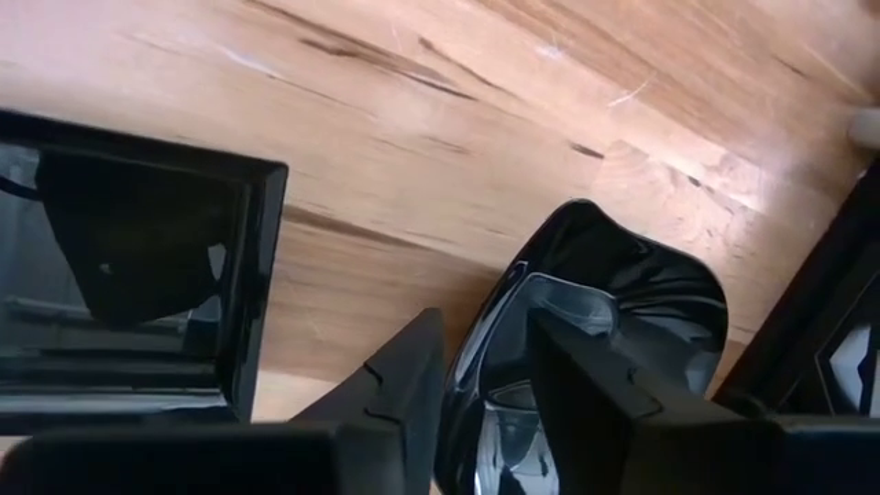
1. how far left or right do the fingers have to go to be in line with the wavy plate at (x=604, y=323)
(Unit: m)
right 0.033
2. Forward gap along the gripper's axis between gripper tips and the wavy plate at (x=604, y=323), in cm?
1.5
